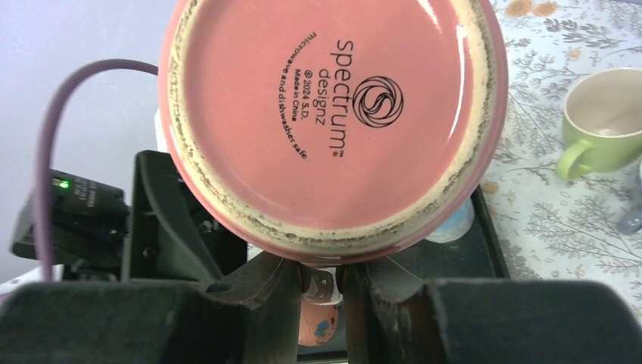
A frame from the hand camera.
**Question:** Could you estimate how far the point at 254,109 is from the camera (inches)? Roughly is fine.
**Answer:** Approximately 3 inches.

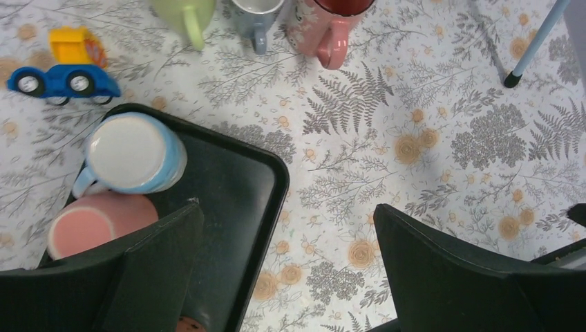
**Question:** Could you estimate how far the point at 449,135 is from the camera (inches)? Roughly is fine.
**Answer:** Approximately 18 inches.

